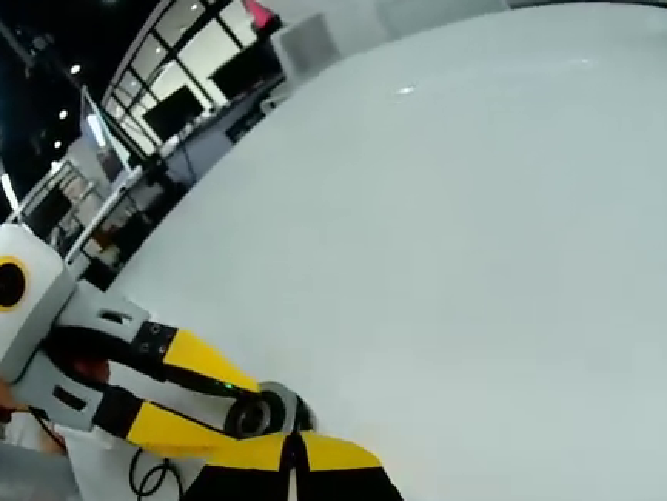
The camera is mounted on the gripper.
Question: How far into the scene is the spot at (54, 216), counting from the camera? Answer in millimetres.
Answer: 2699 millimetres from the camera.

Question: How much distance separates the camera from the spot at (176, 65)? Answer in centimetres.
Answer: Its depth is about 344.7 centimetres.

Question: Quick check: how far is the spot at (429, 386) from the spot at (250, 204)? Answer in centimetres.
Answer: It's about 31.2 centimetres.

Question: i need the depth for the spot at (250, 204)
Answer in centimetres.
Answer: Estimated at 37.9 centimetres.

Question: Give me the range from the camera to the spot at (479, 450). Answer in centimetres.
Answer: 9.3 centimetres.

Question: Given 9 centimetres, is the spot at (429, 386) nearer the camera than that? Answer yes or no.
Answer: No

